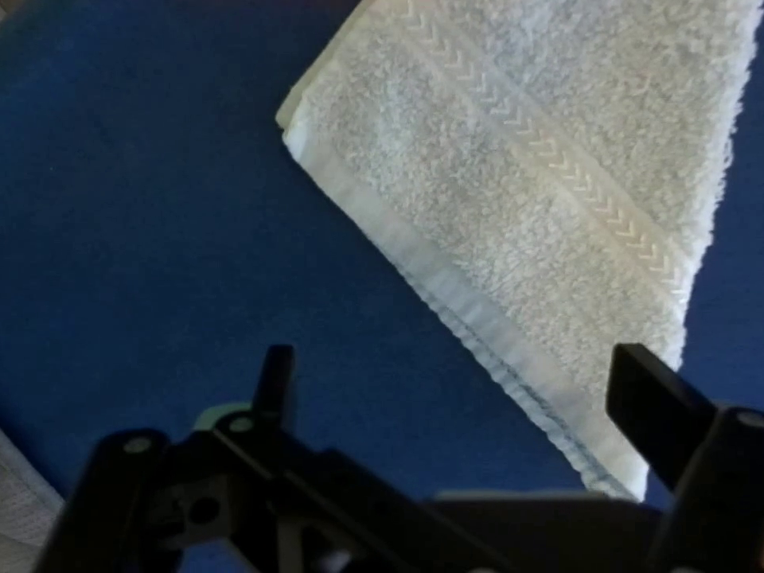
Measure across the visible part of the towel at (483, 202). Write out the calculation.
Real span ~ 15.3 cm
Edge pixels: (297, 161), (703, 251)
Apparent span = sqrt((703 - 297)**2 + (251 - 161)**2) = 416 px
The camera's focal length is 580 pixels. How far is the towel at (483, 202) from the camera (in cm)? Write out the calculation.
Depth = focal length * real span / apparent span = 580 * 15.3 / 416 = 21.3 cm
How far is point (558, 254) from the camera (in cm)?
22.1
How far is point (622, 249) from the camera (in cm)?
21.7
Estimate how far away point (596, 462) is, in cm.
25.5
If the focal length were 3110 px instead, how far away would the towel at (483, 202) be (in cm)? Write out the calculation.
Depth = focal length * real span / apparent span = 3110 * 15.3 / 416 = 114.4 cm
